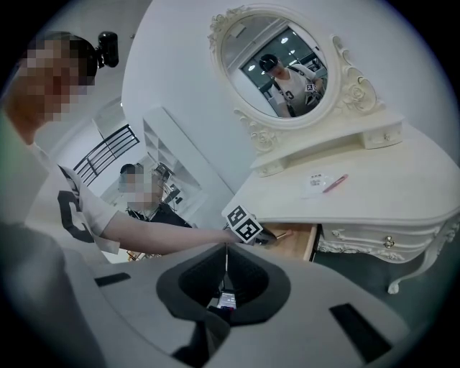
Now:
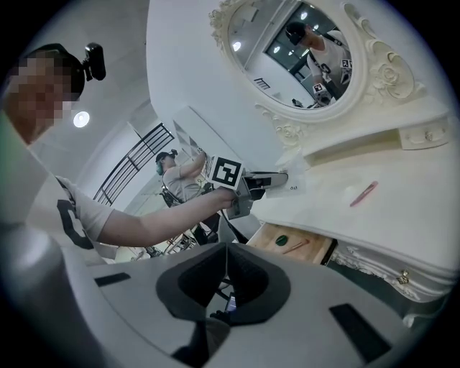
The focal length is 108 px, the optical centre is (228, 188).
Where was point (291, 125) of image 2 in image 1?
[266, 131]
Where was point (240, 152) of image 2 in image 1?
[211, 158]
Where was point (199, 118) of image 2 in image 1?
[171, 121]
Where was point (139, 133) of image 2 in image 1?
[102, 133]
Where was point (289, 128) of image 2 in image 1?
[264, 134]
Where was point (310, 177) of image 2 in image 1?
[285, 177]
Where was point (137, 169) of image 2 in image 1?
[96, 174]
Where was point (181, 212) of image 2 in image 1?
moved
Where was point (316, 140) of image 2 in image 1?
[289, 145]
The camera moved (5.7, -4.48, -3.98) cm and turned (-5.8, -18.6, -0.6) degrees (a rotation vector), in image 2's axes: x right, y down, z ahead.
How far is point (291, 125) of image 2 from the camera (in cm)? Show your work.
In image 1: (266, 131)
Lens distortion: too large to triangulate
Estimated depth ≈ 45.3 cm
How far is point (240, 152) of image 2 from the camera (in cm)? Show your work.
In image 1: (211, 158)
Lens distortion: small
With the camera's turn undone = (211, 158) rotated by (5.8, 18.6, 0.6) degrees = (247, 146)
Disparity in x = 247 - 240 = 7 px, too small to triangulate
Estimated depth ≈ 110.4 cm
